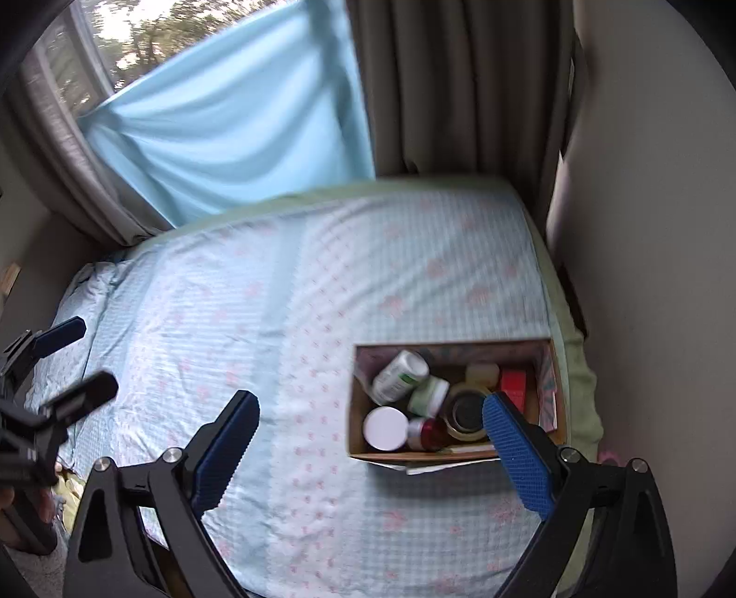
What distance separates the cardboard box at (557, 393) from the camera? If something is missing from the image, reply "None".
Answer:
The cardboard box at (557, 393) sits about 0.331 m away.
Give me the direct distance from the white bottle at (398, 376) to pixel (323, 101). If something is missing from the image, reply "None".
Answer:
It's about 0.843 m.
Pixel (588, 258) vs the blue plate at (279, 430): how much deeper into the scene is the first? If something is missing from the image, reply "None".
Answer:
None
